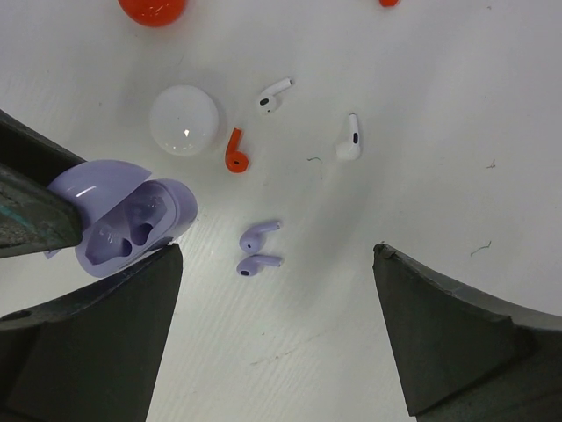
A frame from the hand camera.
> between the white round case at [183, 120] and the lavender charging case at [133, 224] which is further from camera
white round case
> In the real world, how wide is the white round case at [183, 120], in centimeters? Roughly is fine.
5
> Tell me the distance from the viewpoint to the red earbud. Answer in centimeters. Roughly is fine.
25
